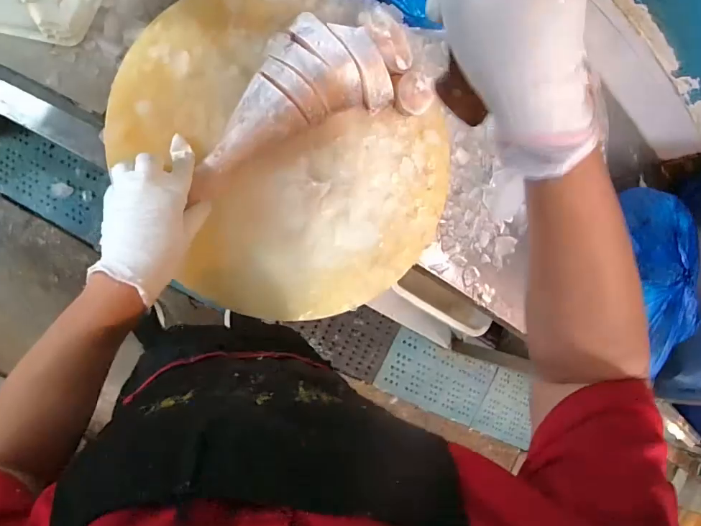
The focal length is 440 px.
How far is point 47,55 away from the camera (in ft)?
1.26

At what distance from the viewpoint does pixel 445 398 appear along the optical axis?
1.45 metres

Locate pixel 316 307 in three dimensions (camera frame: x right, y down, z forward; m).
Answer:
(-0.037, 0.048, 0.477)

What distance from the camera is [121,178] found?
1.151 ft

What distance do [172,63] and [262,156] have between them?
5.63 inches

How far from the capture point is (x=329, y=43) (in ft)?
1.43

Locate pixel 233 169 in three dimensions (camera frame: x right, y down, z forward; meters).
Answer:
(-0.117, -0.095, 0.432)

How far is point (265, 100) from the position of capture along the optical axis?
425 mm

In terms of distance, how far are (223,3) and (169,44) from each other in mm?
83

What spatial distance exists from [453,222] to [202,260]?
0.34m

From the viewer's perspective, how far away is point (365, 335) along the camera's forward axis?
4.317 feet

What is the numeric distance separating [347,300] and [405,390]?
99.0cm

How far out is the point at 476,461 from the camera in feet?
0.79

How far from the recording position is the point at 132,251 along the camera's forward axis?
1.061 ft

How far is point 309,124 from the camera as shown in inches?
17.67

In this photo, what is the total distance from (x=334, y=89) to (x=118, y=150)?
237 millimetres

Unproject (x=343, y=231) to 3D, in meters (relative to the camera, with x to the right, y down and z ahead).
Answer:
(-0.007, -0.034, 0.489)
